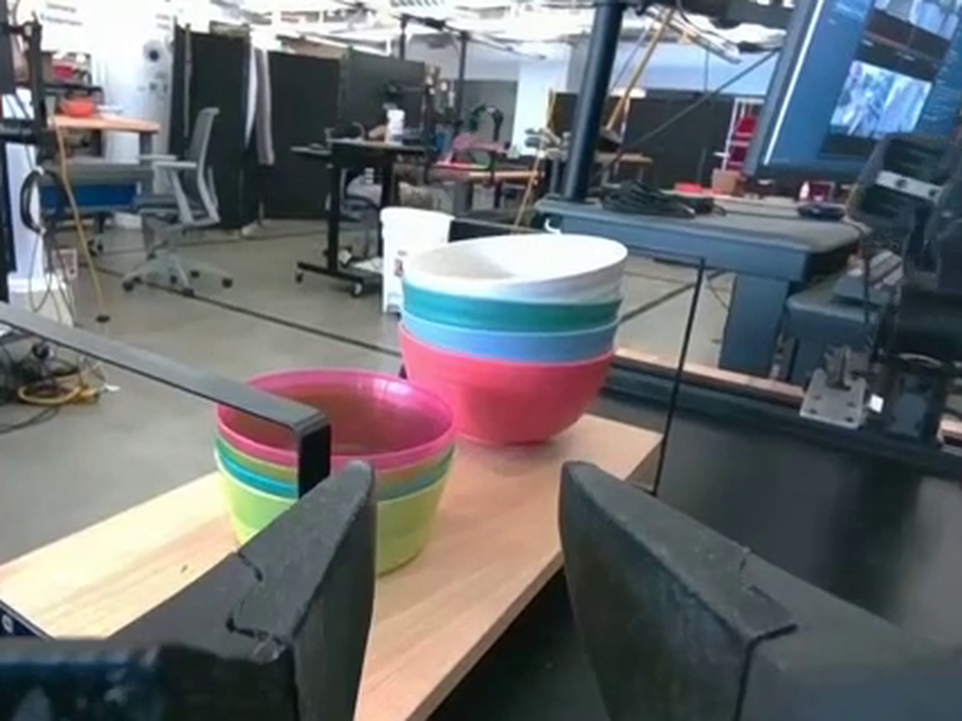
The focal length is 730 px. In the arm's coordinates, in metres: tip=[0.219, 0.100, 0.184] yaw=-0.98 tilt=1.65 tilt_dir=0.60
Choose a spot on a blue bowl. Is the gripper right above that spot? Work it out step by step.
Blue bowl: at (520, 347)
Spot straight below the gripper: below the picture
Error right in the picture ≈ 0.064 m
Error up in the picture ≈ 0.324 m
Picture right, in the arm's axes = (cos(yaw), sin(yaw)) = (cos(-0.98), sin(-0.98)) = (0.557, -0.830)
Picture up, in the arm's axes = (-sin(yaw), cos(yaw)) = (0.830, 0.557)
Move = error right · picture right + error up · picture up = 0.064 · (0.557, -0.830) + 0.324 · (0.830, 0.557) = (0.305, 0.127) m
Goal = tip + move = (0.219, 0.100) + (0.305, 0.127) = (0.524, 0.227) m
Length of the move = √(0.305² + 0.127²) = 0.330 m
Lined up (within 0.02 m)? 0.330 ≥ 0.02, so no
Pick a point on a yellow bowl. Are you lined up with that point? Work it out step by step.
Yellow bowl: at (405, 515)
Spot straight below the gripper: below the picture
Error right in the picture ≈ 0.000 m
Error up in the picture ≈ 0.205 m
Picture right, in the arm's axes = (cos(yaw), sin(yaw)) = (cos(-0.98), sin(-0.98)) = (0.557, -0.830)
Picture up, in the arm's axes = (-sin(yaw), cos(yaw)) = (0.830, 0.557)
Move = error right · picture right + error up · picture up = 0.000 · (0.557, -0.830) + 0.205 · (0.830, 0.557) = (0.170, 0.114) m
Goal = tip + move = (0.219, 0.100) + (0.170, 0.114) = (0.389, 0.214) m
Length of the move = √(0.170² + 0.114²) = 0.205 m
Lined up (within 0.02 m)? 0.205 ≥ 0.02, so no
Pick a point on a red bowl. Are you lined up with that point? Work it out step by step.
Red bowl: at (515, 400)
Spot straight below the gripper: below the picture
Error right in the picture ≈ 0.068 m
Error up in the picture ≈ 0.335 m
Picture right, in the arm's axes = (cos(yaw), sin(yaw)) = (cos(-0.98), sin(-0.98)) = (0.557, -0.830)
Picture up, in the arm's axes = (-sin(yaw), cos(yaw)) = (0.830, 0.557)
Move = error right · picture right + error up · picture up = 0.068 · (0.557, -0.830) + 0.335 · (0.830, 0.557) = (0.316, 0.130) m
Goal = tip + move = (0.219, 0.100) + (0.316, 0.130) = (0.535, 0.230) m
Length of the move = √(0.316² + 0.130²) = 0.342 m
Lined up (within 0.02 m)? 0.342 ≥ 0.02, so no
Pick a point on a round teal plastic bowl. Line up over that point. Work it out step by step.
Round teal plastic bowl: at (455, 311)
Spot straight below the gripper: below the picture
Error right in the picture ≈ 0.023 m
Error up in the picture ≈ 0.331 m
Picture right, in the arm's axes = (cos(yaw), sin(yaw)) = (cos(-0.98), sin(-0.98)) = (0.557, -0.830)
Picture up, in the arm's axes = (-sin(yaw), cos(yaw)) = (0.830, 0.557)
Move = error right · picture right + error up · picture up = 0.023 · (0.557, -0.830) + 0.331 · (0.830, 0.557) = (0.288, 0.165) m
Goal = tip + move = (0.219, 0.100) + (0.288, 0.165) = (0.507, 0.265) m
Length of the move = √(0.288² + 0.165²) = 0.332 m
Already lined up (within 0.02 m)? 0.332 ≥ 0.02, so no
